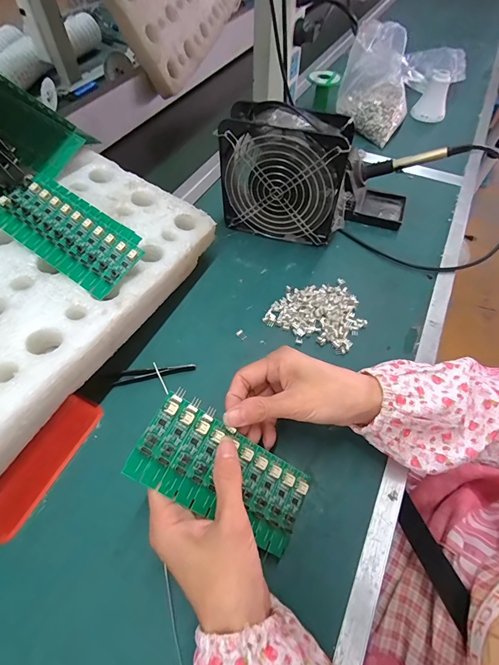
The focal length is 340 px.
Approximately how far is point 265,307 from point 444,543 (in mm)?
318

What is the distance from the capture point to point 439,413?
0.270 meters

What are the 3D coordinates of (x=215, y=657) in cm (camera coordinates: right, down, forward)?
(-1.9, 18.3, 19.1)

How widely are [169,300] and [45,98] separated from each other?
591 mm

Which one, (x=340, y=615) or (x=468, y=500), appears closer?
(x=340, y=615)

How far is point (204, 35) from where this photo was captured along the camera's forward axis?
0.684 m

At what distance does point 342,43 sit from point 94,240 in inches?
35.62

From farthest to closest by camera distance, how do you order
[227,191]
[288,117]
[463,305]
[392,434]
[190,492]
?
[463,305]
[227,191]
[288,117]
[392,434]
[190,492]

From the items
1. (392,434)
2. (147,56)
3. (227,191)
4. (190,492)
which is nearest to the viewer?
(190,492)

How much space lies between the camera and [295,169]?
39.2 cm

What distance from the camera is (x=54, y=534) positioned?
0.916 feet

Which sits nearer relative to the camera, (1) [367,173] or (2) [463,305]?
(1) [367,173]

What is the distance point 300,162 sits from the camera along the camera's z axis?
385 mm

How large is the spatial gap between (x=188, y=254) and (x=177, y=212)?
0.067 meters

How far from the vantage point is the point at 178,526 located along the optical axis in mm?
223

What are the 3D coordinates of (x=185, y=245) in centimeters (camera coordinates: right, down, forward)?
(-7.2, -9.9, 38.2)

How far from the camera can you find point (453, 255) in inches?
18.09

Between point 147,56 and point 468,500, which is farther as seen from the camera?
point 147,56

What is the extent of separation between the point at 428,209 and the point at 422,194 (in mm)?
37

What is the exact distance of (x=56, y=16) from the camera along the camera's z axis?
2.190 feet

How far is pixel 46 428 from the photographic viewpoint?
11.65 inches

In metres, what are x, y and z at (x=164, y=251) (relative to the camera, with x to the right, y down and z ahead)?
(-0.093, -0.088, 0.369)

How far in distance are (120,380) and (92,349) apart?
0.244 ft
